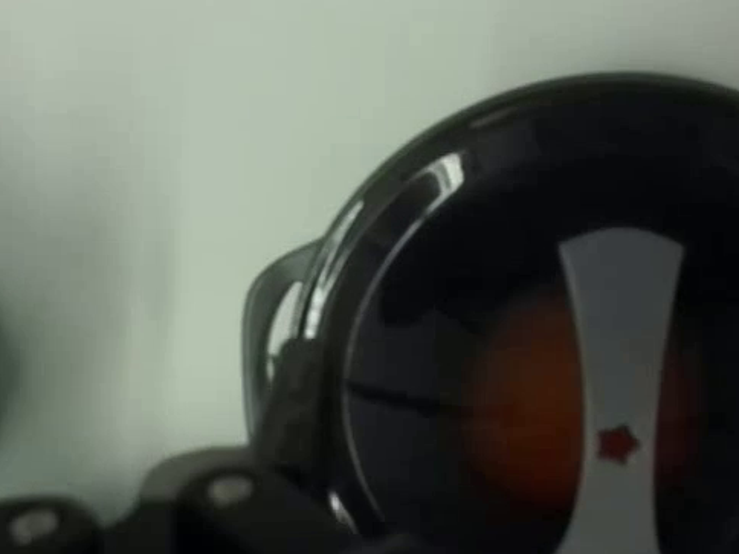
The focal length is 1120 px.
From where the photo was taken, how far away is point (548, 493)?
18.7cm

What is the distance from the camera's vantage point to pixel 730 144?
0.169m

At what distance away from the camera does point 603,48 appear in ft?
0.858

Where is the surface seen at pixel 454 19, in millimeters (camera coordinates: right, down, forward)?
(21, -63, 269)

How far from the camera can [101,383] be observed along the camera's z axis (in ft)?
1.048

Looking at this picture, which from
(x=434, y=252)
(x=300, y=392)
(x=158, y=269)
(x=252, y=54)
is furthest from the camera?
(x=158, y=269)

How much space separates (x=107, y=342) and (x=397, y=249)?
0.157m

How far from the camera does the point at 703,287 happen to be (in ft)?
0.574

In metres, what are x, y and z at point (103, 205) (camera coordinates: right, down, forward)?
(-0.072, -0.020, 0.306)

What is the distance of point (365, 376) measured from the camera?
18.6 cm

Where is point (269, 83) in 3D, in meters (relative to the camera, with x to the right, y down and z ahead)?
(-0.025, -0.050, 0.285)

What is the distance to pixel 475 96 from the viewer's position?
0.272 meters

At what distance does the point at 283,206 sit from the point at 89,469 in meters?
0.100

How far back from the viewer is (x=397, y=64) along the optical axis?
27.6 cm

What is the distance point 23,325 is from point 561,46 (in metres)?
0.169

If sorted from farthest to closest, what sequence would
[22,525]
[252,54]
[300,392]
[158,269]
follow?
[158,269] → [252,54] → [300,392] → [22,525]

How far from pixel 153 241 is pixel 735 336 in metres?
0.174

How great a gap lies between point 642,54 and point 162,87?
0.403 ft

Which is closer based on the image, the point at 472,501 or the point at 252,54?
the point at 472,501

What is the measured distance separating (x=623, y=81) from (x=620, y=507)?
6.9cm

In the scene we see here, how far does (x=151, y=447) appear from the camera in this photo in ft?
1.051

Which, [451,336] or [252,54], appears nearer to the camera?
[451,336]

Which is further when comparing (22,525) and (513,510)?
(513,510)
